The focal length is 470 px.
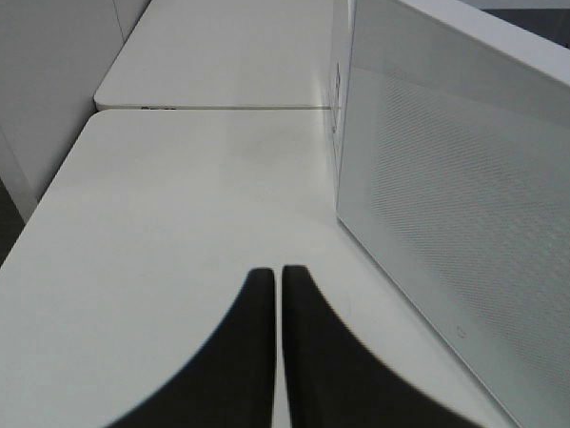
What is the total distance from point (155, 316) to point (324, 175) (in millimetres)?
251

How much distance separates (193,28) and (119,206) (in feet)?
1.544

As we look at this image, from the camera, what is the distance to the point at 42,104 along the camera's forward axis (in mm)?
556

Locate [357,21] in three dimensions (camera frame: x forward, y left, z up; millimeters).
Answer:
(344, -53, 142)

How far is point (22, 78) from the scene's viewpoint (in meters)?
0.515

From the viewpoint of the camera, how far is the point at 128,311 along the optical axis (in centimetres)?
42.4

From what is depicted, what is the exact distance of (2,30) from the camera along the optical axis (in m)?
0.477

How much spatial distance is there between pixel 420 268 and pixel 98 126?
47.9 cm

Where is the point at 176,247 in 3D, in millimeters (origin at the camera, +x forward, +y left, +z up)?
(480, 111, -34)

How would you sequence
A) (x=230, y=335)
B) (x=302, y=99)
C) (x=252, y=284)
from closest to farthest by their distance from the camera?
(x=230, y=335) → (x=252, y=284) → (x=302, y=99)

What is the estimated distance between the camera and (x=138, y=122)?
0.651m

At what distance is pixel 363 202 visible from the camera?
435 mm

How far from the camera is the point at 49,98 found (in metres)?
0.572

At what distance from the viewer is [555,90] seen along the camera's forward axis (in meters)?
0.227

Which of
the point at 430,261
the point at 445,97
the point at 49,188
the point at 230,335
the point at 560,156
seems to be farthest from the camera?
the point at 49,188

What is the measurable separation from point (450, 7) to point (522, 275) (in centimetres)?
16.8

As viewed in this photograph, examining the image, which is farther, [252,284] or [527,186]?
[527,186]

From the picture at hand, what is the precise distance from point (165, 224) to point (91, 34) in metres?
0.362

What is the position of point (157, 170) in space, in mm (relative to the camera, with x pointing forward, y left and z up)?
(572, 156, 54)

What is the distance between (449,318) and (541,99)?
0.651ft

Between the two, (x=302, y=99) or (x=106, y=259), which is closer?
(x=106, y=259)

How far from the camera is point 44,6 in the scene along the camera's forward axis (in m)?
0.553
